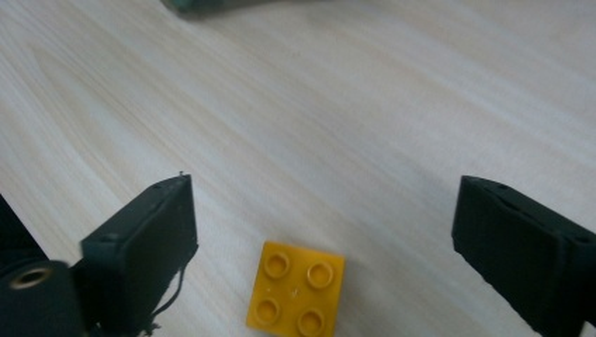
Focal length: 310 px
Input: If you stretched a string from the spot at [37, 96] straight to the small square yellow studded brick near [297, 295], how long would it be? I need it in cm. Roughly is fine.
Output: 20 centimetres.
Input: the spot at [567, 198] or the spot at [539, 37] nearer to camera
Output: The spot at [567, 198].
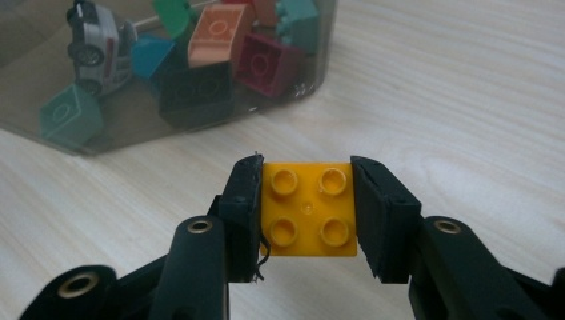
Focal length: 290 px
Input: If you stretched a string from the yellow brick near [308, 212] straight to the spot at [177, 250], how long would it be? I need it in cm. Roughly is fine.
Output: 4 centimetres.
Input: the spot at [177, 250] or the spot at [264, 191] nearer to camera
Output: The spot at [177, 250].
